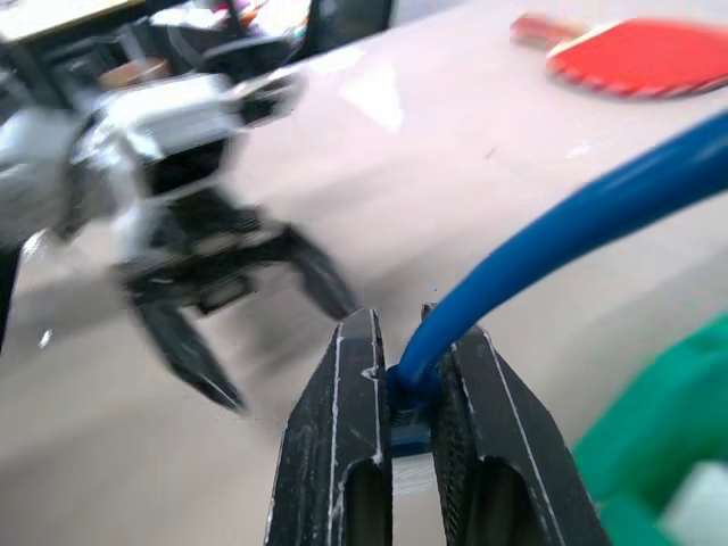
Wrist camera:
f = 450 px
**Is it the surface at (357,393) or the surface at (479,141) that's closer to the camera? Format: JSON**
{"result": "surface at (357,393)"}

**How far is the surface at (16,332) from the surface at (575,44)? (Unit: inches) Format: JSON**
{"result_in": 22.2}

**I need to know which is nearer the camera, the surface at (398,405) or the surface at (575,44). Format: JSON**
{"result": "surface at (398,405)"}

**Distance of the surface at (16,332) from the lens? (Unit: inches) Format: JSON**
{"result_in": 12.3}

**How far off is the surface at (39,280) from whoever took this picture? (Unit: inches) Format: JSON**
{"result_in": 14.0}

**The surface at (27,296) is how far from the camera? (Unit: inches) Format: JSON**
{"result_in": 13.5}

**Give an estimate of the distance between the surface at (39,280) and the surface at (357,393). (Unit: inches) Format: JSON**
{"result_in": 15.2}

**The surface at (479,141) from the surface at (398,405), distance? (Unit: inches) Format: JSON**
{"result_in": 13.7}

